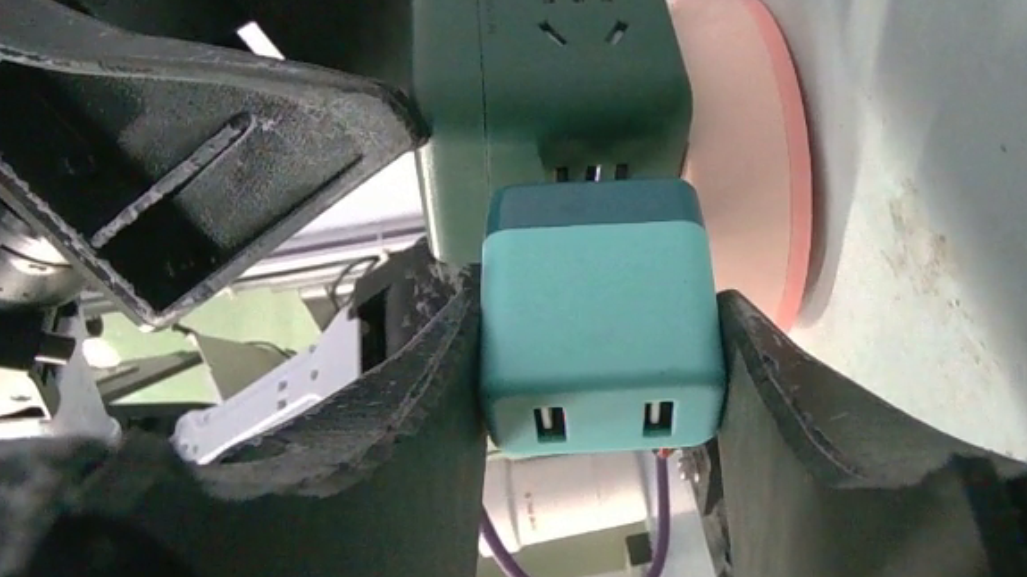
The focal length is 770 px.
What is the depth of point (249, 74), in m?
0.154
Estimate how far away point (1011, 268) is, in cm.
10.7
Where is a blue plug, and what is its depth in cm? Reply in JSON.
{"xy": [604, 374], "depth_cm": 12.1}
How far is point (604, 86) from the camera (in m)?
0.157
